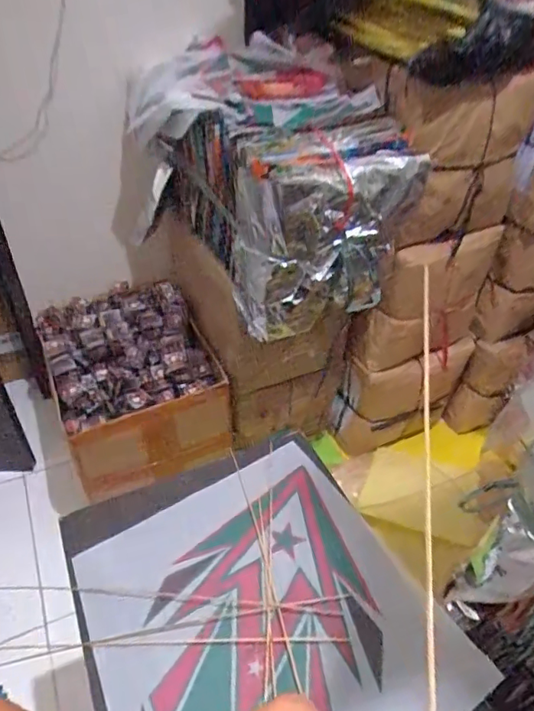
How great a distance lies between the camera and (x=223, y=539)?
71.4 centimetres

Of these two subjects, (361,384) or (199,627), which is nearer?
(199,627)

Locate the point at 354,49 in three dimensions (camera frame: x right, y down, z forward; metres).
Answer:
(0.183, -0.640, 1.072)

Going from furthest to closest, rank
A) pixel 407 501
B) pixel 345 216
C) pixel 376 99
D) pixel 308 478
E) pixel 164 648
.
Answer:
1. pixel 407 501
2. pixel 376 99
3. pixel 345 216
4. pixel 308 478
5. pixel 164 648

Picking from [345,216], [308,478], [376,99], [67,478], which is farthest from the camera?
[67,478]

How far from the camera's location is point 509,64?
105.1 cm

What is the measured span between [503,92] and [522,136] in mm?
185

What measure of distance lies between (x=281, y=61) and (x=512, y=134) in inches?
24.97

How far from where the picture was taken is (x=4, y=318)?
1802 millimetres

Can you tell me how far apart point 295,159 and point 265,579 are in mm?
749

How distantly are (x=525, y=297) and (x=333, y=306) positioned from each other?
70.3 cm

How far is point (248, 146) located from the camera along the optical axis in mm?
1004

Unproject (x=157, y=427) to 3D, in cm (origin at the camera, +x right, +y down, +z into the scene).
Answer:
(-28.3, 18.8, 133.3)

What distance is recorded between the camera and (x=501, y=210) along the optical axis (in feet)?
4.428

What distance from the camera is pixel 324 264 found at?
110.3 cm

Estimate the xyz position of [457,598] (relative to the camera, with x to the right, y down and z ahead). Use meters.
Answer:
(0.248, 0.318, 0.670)

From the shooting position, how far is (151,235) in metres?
1.439

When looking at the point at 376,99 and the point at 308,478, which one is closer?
the point at 308,478

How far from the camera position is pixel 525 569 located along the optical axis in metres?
0.609

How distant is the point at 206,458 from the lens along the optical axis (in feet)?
4.786

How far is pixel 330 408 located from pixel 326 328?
0.409 m

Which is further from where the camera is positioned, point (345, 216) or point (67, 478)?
point (67, 478)

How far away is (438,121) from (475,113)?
79 millimetres
